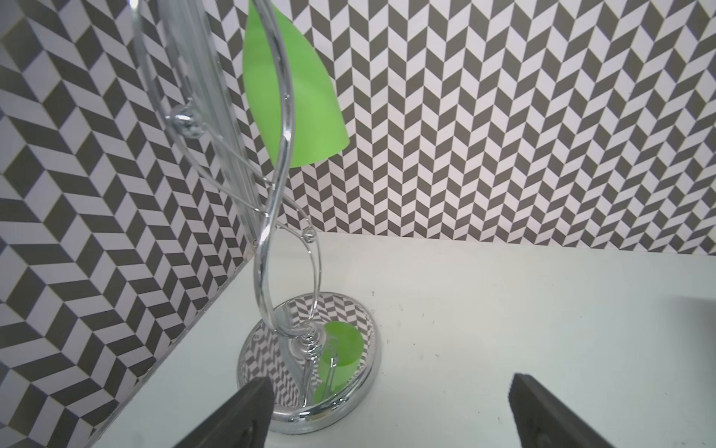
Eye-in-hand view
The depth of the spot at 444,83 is 35 centimetres.
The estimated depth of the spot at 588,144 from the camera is 37 centimetres.
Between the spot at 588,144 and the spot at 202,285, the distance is 64 centimetres.
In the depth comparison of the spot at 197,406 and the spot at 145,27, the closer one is the spot at 197,406.
